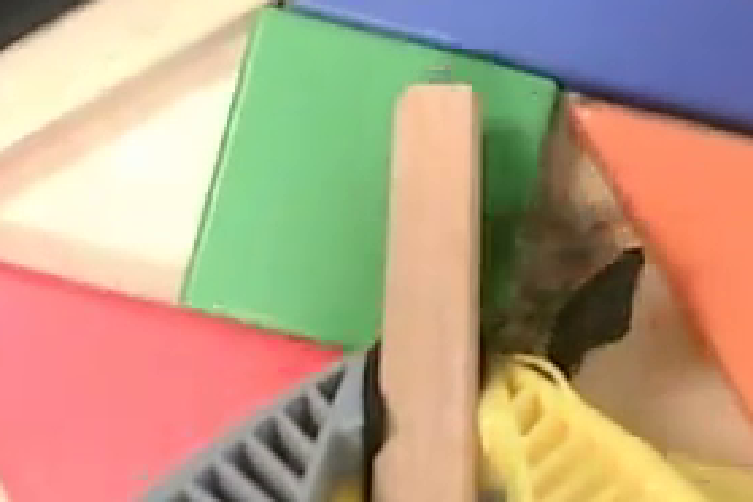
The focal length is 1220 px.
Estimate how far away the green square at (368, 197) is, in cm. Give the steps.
True size ≈ 3.5 cm
Edges: (330, 343), (411, 40)
Apparent size = √((411 − 330)² + (343 − 40)²) = 314 px
Depth = focal length × true size / apparent size = 1220 × 3.5 / 314 = 13.6 cm
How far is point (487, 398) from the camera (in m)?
0.121
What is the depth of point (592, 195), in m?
0.144
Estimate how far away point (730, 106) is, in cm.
14.2
